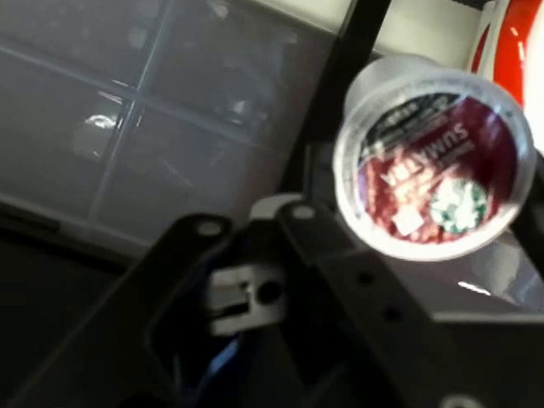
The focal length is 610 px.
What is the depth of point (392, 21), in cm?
48.7
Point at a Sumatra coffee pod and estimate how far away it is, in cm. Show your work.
Location: (433, 153)
Edges: (338, 138), (528, 191)
Span in the image = √((528 − 338)² + (191 − 138)²) = 197 px
Physical span ≈ 4.9 cm
Depth = focal length × physical span ÷ span in the image = 610 × 4.9 ÷ 197 = 15.2 cm
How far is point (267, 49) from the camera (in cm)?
47.8
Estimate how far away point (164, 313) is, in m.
0.093
